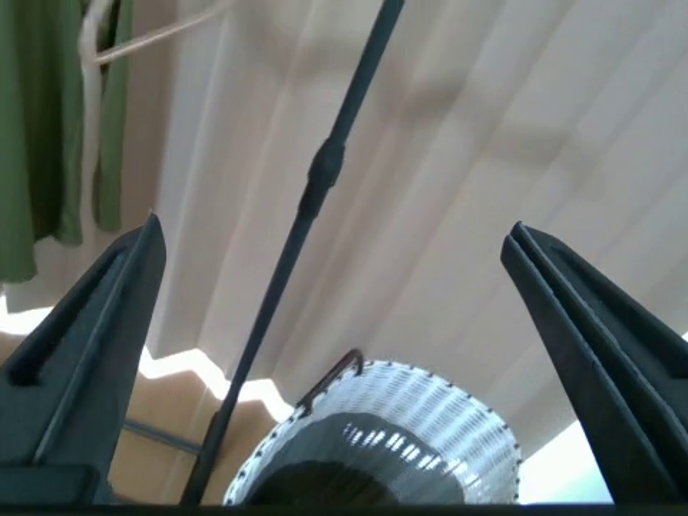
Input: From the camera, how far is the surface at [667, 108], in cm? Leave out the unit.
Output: 68
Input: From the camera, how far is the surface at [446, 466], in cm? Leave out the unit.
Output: 83
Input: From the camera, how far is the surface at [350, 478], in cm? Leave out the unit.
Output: 88
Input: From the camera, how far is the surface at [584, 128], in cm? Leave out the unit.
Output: 71
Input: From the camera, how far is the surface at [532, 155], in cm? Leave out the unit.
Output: 73
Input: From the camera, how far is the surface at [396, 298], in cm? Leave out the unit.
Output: 93
